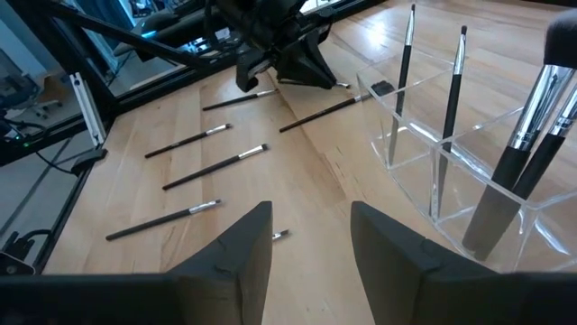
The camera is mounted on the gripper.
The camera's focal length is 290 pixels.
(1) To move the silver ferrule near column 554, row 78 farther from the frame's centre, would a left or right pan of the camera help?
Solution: left
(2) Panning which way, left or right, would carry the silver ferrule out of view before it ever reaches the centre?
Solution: left
